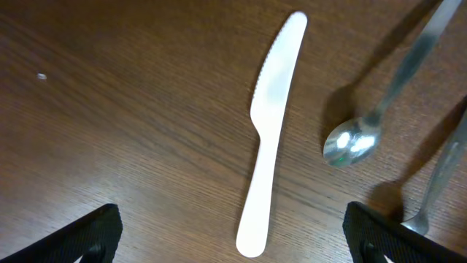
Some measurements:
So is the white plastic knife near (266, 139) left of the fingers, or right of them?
right

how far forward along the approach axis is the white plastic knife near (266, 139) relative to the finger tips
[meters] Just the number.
0.075

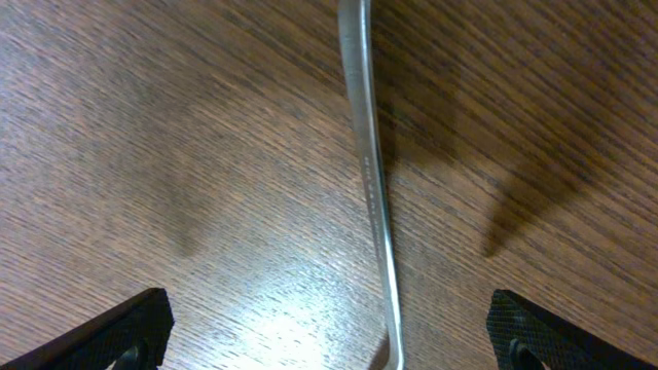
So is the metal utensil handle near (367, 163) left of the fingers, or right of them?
right

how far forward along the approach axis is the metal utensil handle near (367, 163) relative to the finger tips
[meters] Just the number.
0.019

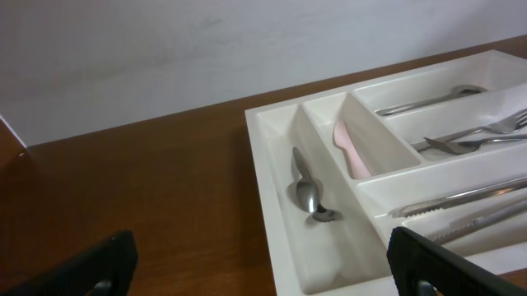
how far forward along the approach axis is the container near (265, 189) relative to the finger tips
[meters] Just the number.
0.167

